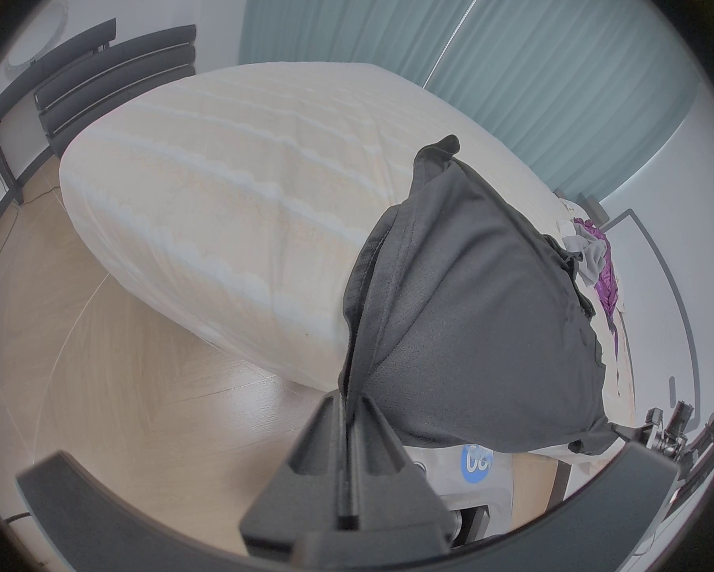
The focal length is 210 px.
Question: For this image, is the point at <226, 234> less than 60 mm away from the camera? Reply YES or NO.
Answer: NO

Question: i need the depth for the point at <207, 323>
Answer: 172 mm

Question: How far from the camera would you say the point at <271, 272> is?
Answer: 132 mm

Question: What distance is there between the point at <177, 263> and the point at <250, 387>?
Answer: 428 mm

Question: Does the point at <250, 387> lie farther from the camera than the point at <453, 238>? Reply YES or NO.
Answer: YES

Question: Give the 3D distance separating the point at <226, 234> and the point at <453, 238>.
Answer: 200 mm

